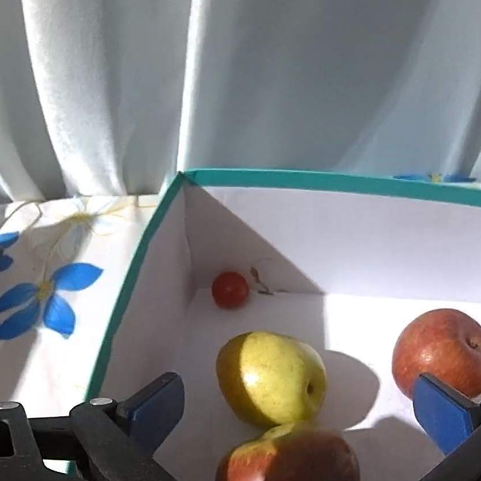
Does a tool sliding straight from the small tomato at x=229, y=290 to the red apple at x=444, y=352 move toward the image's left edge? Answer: no
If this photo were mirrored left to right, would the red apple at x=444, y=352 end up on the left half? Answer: yes
